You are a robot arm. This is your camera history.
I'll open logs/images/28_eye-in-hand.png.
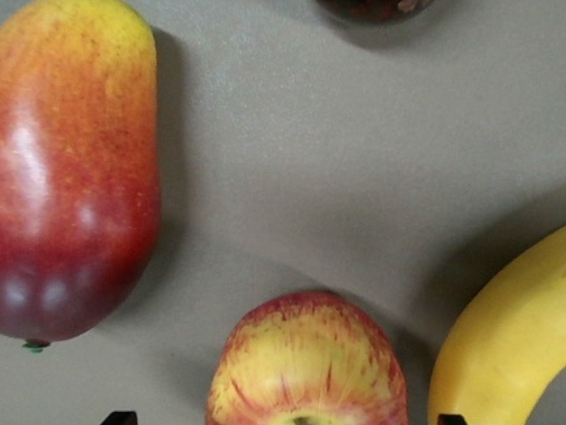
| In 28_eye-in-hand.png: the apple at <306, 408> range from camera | 14.9 cm. |
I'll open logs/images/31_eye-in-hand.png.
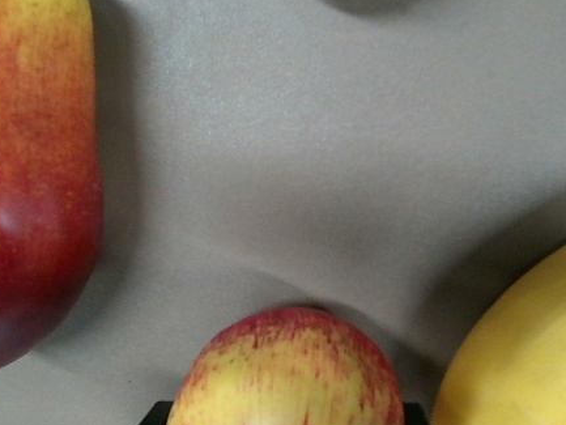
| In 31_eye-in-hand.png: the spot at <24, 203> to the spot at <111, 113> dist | 5.4 cm. |
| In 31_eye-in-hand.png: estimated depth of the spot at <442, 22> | 16.2 cm. |
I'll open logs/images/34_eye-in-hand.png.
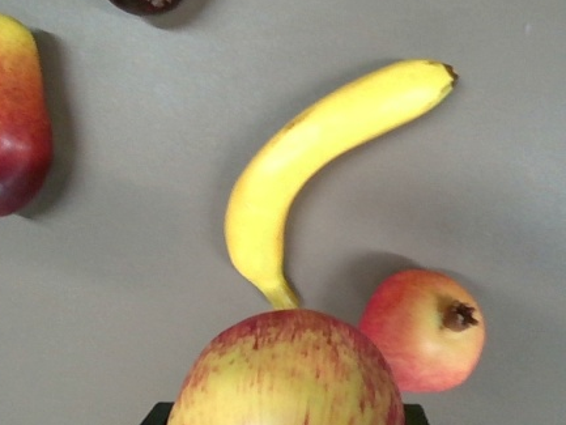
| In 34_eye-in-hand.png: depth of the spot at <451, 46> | 32.5 cm. |
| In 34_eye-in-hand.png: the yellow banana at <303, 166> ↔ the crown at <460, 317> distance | 12.6 cm. |
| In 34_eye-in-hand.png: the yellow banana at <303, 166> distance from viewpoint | 30.8 cm. |
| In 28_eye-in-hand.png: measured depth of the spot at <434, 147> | 20.0 cm. |
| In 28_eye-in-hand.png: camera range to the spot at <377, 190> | 20.4 cm. |
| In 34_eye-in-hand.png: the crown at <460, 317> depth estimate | 27.4 cm. |
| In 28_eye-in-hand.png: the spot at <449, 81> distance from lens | 19.6 cm. |
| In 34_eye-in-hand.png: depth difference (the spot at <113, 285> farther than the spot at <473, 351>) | 8.6 cm. |
